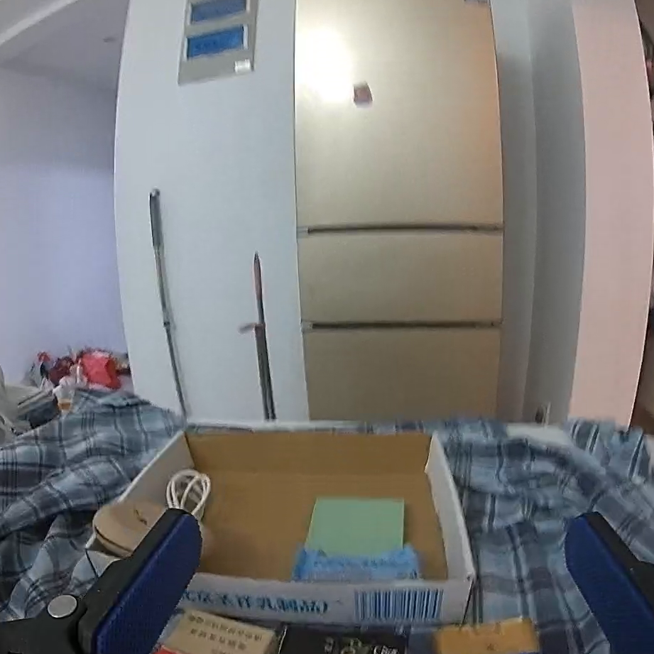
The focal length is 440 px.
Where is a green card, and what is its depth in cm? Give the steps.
Location: (351, 527)
Edges: (310, 525), (403, 528)
Size in pixels = √((403 − 310)² + (528 − 525)²) = 93 px
Real size ≈ 6.9 cm
Depth = focal length × real size / size in pixels = 440 × 6.9 / 93 = 32.6 cm
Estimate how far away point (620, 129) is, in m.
0.948
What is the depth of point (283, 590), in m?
0.217
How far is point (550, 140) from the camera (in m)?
1.221
